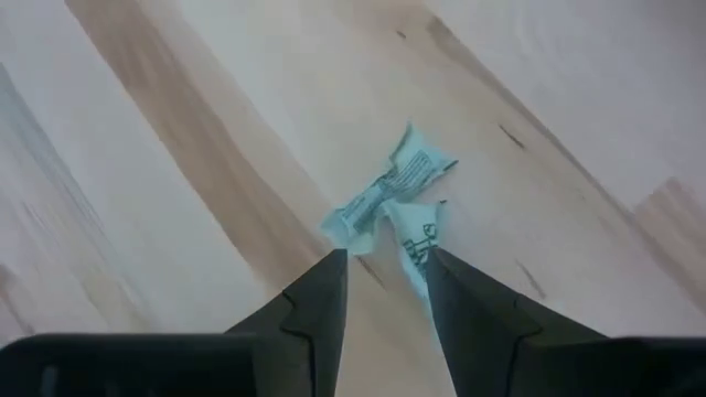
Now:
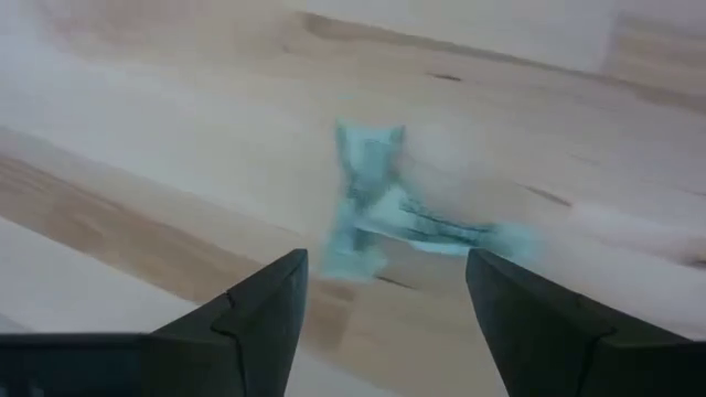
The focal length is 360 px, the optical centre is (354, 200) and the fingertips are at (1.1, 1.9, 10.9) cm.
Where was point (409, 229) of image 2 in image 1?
[411, 241]
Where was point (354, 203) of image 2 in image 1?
[380, 191]
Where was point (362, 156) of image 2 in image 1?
[408, 161]
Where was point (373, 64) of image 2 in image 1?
[463, 94]
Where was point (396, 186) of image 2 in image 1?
[430, 206]
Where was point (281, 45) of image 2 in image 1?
[397, 30]
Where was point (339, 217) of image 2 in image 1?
[361, 195]
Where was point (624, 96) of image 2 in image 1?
[634, 242]
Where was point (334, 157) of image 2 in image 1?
[390, 151]
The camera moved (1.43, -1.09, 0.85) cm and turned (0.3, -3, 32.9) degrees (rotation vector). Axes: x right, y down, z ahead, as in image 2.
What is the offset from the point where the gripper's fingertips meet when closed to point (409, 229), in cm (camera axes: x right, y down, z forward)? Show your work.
In image 1: (411, 241)
Lens distortion: small
Corrected for the turn = (411, 241) rotated by (-0.3, 3, -32.9) degrees = (443, 200)
Parallax in x = 443 − 409 = 34 px
Pixels from centre = 443 − 354 = 89 px
Depth = (focal length × move right − pixels from centre × move ahead) / parallax = (360 × 1.43 − 89 × 0.85) / 34 = (514.8 − 75.65) / 34 = 439.15 / 34 = 12.9 cm
Right of the camera = (x − centre x) × depth / focal length = (409 − 354) × 12.9 / 360 = 2.0 cm
Down from the camera = (y − centre y) × depth / focal length = (229 − 200) × 12.9 / 360 = 1.0 cm
Offset = (right, down, depth) − fingertips = (2.0, 1.0, 12.9) − (1.1, 1.9, 10.9) = (0.9, -0.9, 2.0) cm
Between the fingers? no
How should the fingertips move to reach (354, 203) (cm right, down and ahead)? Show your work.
In image 1: (380, 191)
Lens distortion: small
Corrected for the turn = (380, 191) rotated by (-0.3, 3, -32.9) degrees = (389, 175)
Parallax in x = 389 − 354 = 35 px
Pixels from centre = 389 − 354 = 35 px
Depth = (focal length × move right − pixels from centre × move ahead) / parallax = (360 × 1.43 − 35 × 0.85) / 35 = (514.8 − 29.75) / 35 = 485.05 / 35 = 13.9 cm
Right of the camera = (x − centre x) × depth / focal length = (354 − 354) × 13.9 / 360 = 0.0 cm
Down from the camera = (y − centre y) × depth / focal length = (203 − 200) × 13.9 / 360 = 0.1 cm
Offset = (right, down, depth) − fingertips = (0.0, 0.1, 13.9) − (1.1, 1.9, 10.9) = (-1.1, -1.8, 3.0) cm
Between the fingers? no
